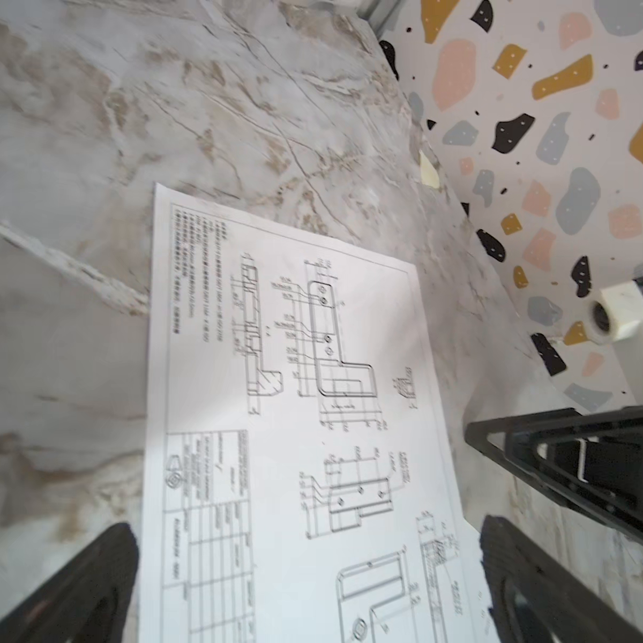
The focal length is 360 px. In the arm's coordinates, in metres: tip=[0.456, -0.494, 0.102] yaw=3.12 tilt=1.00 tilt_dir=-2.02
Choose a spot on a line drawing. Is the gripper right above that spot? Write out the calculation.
Line drawing: pixel (375, 604)
Going straight down, the gripper lands at: (200, 530)
Gap right in the picture ≈ 0.101 m
Gap up in the picture ≈ -0.038 m
Picture right, in the arm's axes = (cos(yaw), sin(yaw)) = (cos(3.12), sin(3.12)) = (-1.000, 0.022)
Picture up, in the arm's axes = (-sin(yaw), cos(yaw)) = (-0.022, -1.000)
Move = gap right × picture right + gap up × picture up = 0.101 × (-1.000, 0.022) + (-0.038) × (-0.022, -1.000) = (-0.100, 0.040) m
Goal = tip + move = (0.456, -0.494) + (-0.100, 0.040) = (0.356, -0.454) m
Length of the move = √((-0.100)² + 0.040²) = 0.108 m
Lined up (within 0.02 m)? 0.108 ≥ 0.02, so no
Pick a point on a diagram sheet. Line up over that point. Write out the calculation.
Diagram sheet: pixel (307, 537)
Going straight down, the gripper lands at: (200, 530)
Gap right in the picture ≈ 0.055 m
Gap up in the picture ≈ -0.005 m
Picture right, in the arm's axes = (cos(yaw), sin(yaw)) = (cos(3.12), sin(3.12)) = (-1.000, 0.022)
Picture up, in the arm's axes = (-sin(yaw), cos(yaw)) = (-0.022, -1.000)
Move = gap right × picture right + gap up × picture up = 0.055 × (-1.000, 0.022) + (-0.005) × (-0.022, -1.000) = (-0.055, 0.006) m
Goal = tip + move = (0.456, -0.494) + (-0.055, 0.006) = (0.401, -0.488) m
Length of the move = √((-0.055)² + 0.006²) = 0.055 m
Lined up before moving (within 0.02 m)? 0.055 ≥ 0.02, so no
